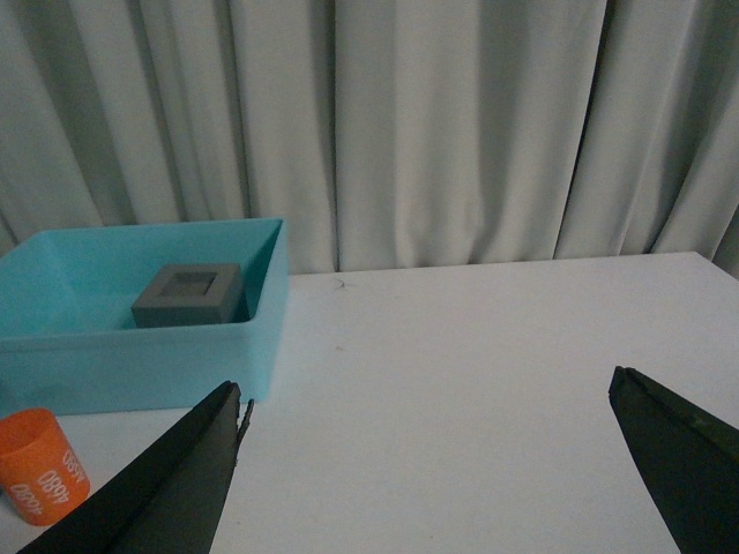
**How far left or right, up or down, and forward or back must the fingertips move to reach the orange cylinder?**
left by 0.25 meters; down by 0.22 meters; forward by 0.14 meters

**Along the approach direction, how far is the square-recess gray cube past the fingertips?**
0.34 meters

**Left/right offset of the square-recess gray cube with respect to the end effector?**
left by 0.19 meters

